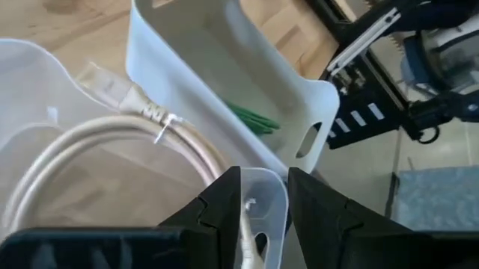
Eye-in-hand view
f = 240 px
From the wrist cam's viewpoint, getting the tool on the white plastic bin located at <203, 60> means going up.
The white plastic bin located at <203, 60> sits 286 mm from the camera.
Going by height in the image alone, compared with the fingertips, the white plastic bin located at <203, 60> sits higher.
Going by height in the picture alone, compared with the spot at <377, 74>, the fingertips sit lower.
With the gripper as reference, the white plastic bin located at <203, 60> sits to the left.
